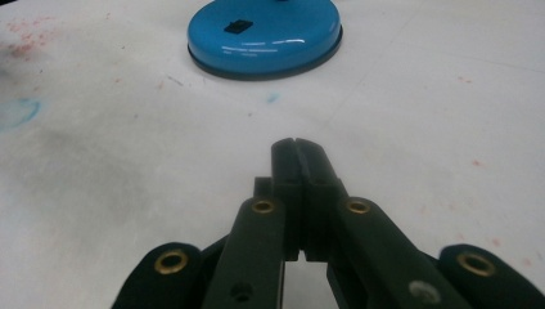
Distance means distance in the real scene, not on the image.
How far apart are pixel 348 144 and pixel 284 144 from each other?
0.252 ft

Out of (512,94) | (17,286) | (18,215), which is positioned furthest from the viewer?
(512,94)

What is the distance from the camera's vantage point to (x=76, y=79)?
24.8 centimetres

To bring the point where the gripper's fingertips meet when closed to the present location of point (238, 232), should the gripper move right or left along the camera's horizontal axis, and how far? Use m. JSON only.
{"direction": "left", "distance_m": 0.016}

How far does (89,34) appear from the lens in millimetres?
311

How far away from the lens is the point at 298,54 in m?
0.215

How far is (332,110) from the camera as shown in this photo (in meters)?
0.192

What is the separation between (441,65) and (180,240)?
22.5 cm

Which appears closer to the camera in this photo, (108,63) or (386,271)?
(386,271)

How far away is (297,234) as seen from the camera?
0.081 meters

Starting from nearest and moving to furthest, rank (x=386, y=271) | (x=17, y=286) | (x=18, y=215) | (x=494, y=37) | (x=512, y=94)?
1. (x=386, y=271)
2. (x=17, y=286)
3. (x=18, y=215)
4. (x=512, y=94)
5. (x=494, y=37)

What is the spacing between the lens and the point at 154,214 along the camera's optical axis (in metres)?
0.147

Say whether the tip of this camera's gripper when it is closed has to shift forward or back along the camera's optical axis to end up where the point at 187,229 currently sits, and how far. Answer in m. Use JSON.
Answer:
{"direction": "forward", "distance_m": 0.027}

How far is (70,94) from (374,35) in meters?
0.271

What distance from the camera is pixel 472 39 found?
23.9 cm

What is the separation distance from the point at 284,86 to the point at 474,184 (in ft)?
0.447

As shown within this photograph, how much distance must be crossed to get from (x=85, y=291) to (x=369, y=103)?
0.191 meters

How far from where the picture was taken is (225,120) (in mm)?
193

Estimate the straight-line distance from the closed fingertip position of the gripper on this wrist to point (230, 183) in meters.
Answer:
0.056

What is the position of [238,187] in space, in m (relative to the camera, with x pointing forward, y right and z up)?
(0.154, -0.018, -0.018)

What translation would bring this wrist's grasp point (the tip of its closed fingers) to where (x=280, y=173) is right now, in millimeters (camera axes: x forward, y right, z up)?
(-27, -6, 1)

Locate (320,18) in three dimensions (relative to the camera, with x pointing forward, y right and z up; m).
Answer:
(0.234, 0.041, 0.114)

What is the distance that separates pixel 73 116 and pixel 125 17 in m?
0.188

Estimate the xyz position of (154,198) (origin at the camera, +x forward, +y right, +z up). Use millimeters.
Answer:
(154, -65, -25)

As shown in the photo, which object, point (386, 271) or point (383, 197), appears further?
point (383, 197)

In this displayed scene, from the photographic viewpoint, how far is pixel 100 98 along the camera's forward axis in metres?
0.224

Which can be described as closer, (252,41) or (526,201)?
(526,201)
